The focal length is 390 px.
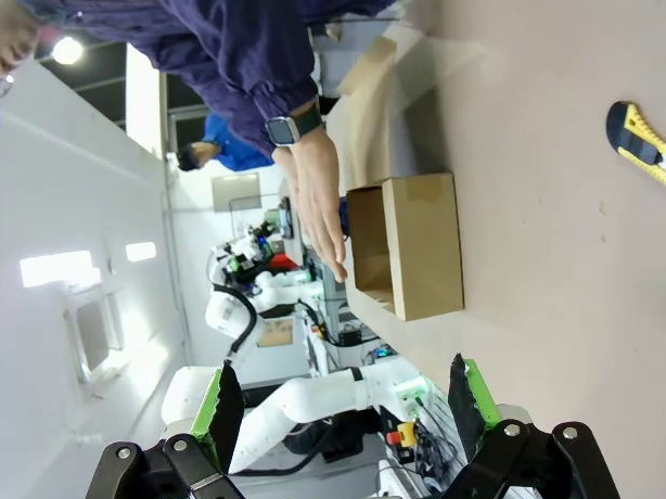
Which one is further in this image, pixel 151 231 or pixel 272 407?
pixel 151 231

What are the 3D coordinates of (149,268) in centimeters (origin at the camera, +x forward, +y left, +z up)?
(469.3, 235.8, -23.8)

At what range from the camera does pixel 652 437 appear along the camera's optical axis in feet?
0.666

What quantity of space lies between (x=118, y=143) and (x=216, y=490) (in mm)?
4728

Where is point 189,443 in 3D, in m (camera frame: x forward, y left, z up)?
(0.101, 0.042, -0.057)

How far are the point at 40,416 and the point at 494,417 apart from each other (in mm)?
2650

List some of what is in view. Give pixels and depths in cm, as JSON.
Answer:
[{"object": "box", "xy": [422, 245], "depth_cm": 48.7}, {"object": "knife", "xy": [647, 148], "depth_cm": 19.4}]

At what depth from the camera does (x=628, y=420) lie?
231 mm

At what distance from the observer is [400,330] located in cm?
77.2

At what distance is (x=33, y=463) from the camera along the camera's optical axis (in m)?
1.523

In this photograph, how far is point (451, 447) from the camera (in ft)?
2.863

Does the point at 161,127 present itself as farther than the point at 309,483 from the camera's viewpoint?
Yes

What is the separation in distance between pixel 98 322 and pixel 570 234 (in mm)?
3489

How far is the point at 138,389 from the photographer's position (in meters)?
3.436

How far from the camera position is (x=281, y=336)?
3.606 metres

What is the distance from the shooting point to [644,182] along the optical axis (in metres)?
0.210

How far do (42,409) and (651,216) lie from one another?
2756mm

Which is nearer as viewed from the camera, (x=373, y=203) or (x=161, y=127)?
(x=373, y=203)
